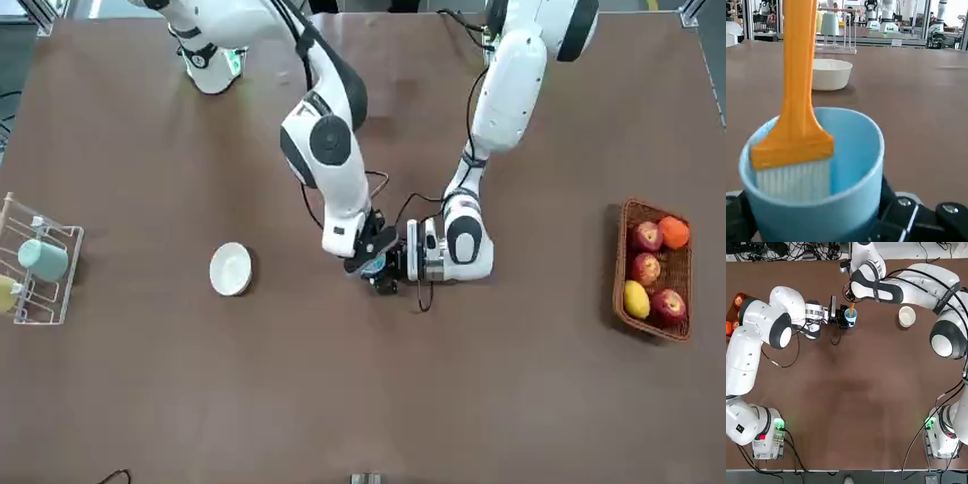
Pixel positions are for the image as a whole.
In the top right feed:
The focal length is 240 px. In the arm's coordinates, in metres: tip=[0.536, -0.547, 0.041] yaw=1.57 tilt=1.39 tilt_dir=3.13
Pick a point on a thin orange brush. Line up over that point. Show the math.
Thin orange brush: pixel (798, 63)
Where the gripper would land: (824, 174)
Error right in the image ≈ -0.010 m
Error up in the image ≈ -0.035 m (measured parallel to the ground, though from here the point appears above the landing spot)
Image right, in the arm's axes = (cos(yaw), sin(yaw)) = (cos(1.57), sin(1.57)) = (0.001, 1.000)
Image up, in the arm's axes = (-sin(yaw), cos(yaw)) = (-1.000, 0.001)
Move = error right * image right + error up * image up = -0.010 * (0.001, 1.000) + (-0.035) * (-1.000, 0.001) = (0.035, -0.010) m
New position = tip + move = (0.536, -0.547) + (0.035, -0.010) = (0.571, -0.557) m
Length of the move = sqrt(0.035^2 + (-0.010)^2) = 0.036 m
Lined up before moving (within 0.02 m)? 0.036 >= 0.02, so no
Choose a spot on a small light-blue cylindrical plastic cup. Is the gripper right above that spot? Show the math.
Small light-blue cylindrical plastic cup: pixel (824, 217)
Where the gripper would land: (824, 174)
Error right in the image ≈ 0.004 m
Error up in the image ≈ -0.065 m
Image right, in the arm's axes = (cos(yaw), sin(yaw)) = (cos(1.57), sin(1.57)) = (0.001, 1.000)
Image up, in the arm's axes = (-sin(yaw), cos(yaw)) = (-1.000, 0.001)
Move = error right * image right + error up * image up = 0.004 * (0.001, 1.000) + (-0.065) * (-1.000, 0.001) = (0.065, 0.004) m
New position = tip + move = (0.536, -0.547) + (0.065, 0.004) = (0.601, -0.543) m
Length of the move = sqrt(0.065^2 + 0.004^2) = 0.065 m
Lined up (within 0.02 m)? 0.065 >= 0.02, so no
